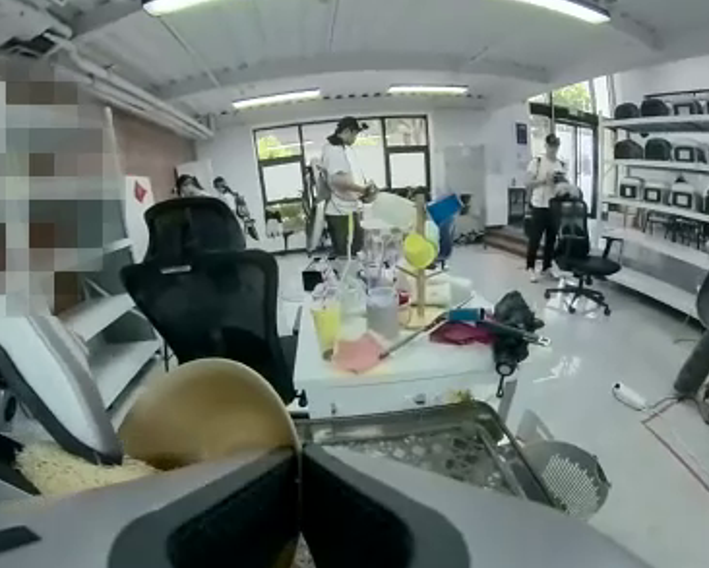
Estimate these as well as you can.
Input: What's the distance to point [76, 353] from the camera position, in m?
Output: about 0.091 m
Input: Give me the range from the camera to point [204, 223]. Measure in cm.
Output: about 71.8 cm
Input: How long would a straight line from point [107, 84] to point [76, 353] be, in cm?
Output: about 323.1 cm
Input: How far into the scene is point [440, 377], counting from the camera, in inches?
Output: about 23.9 in
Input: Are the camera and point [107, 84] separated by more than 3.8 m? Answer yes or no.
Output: no
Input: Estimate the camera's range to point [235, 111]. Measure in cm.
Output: about 406.6 cm
